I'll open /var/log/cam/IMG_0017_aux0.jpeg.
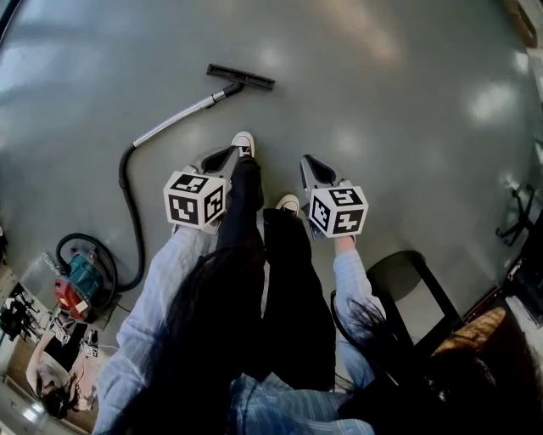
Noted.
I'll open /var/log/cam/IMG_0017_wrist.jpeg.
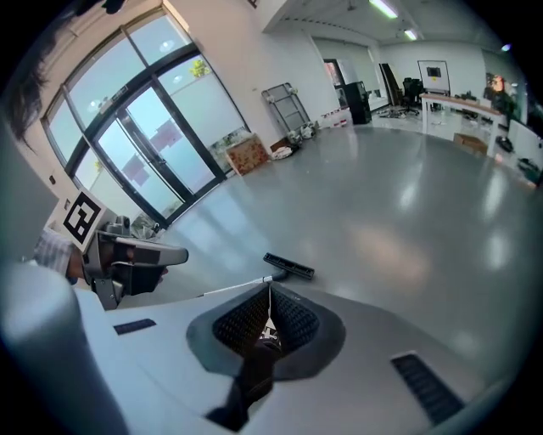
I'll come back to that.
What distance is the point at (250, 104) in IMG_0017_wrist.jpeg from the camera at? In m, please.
1.73 meters or so.

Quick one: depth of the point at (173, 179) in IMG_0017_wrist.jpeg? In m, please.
I'd estimate 1.91 meters.

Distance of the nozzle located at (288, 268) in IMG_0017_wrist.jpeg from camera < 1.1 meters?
yes

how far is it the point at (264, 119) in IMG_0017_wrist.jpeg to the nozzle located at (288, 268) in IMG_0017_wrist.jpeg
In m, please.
Roughly 2.43 meters.

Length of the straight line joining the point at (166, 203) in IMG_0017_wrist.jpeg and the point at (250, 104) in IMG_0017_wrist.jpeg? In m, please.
It's about 2.36 meters.

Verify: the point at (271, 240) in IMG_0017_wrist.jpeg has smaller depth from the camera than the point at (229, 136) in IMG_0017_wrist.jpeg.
yes

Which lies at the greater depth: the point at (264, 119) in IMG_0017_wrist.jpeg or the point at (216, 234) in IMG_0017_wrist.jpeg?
That's the point at (264, 119) in IMG_0017_wrist.jpeg.

